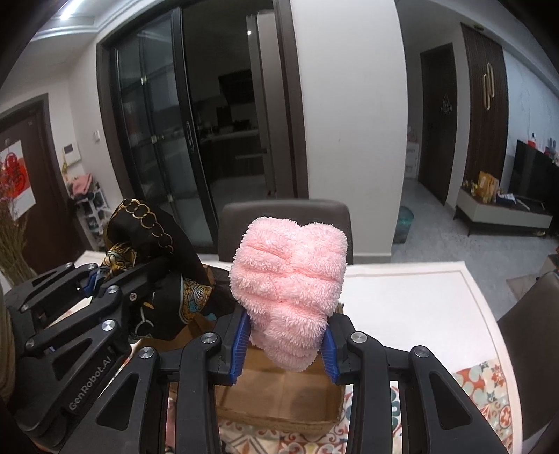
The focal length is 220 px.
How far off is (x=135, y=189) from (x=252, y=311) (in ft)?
6.554

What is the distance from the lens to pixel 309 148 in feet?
3.696

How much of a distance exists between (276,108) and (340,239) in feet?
4.401

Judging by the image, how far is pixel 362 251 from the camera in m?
1.472

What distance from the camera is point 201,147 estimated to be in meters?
1.346

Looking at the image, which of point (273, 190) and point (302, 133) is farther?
point (273, 190)

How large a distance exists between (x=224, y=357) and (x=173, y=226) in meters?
0.090

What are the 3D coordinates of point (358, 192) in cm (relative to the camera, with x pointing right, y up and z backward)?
(45.5, 28.8, -122.6)

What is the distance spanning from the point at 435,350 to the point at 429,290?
155 millimetres

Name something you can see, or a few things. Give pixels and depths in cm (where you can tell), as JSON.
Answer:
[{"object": "white table", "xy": [402, 307], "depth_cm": 37.4}, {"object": "fluffy pink towel", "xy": [292, 279], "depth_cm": 9.1}, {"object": "open cardboard box", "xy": [280, 391]}, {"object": "patterned cloth", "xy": [486, 384]}]

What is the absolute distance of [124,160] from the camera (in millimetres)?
1380

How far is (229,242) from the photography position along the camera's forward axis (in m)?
0.607

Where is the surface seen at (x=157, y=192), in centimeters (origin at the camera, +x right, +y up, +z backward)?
(-106.3, 40.8, -157.7)

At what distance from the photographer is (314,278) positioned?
9.1cm

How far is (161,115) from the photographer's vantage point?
3.844ft

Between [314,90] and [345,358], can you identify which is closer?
[345,358]

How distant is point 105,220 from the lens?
1464mm

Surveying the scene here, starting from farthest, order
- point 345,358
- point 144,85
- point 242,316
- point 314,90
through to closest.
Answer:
point 144,85, point 314,90, point 242,316, point 345,358
